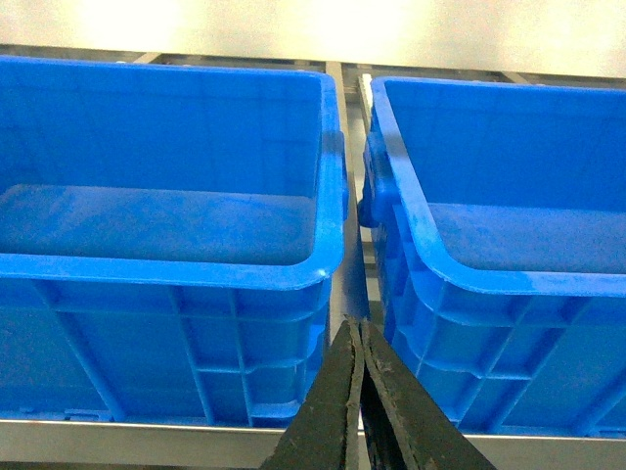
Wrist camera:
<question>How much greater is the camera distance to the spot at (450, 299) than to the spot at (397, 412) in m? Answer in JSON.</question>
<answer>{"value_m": 0.128}</answer>
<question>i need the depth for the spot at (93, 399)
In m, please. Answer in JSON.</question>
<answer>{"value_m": 0.255}</answer>
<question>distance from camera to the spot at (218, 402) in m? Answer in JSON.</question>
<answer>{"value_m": 0.253}</answer>
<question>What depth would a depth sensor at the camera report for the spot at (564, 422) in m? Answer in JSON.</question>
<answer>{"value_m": 0.272}</answer>
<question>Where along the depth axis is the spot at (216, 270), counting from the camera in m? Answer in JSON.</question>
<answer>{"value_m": 0.179}</answer>
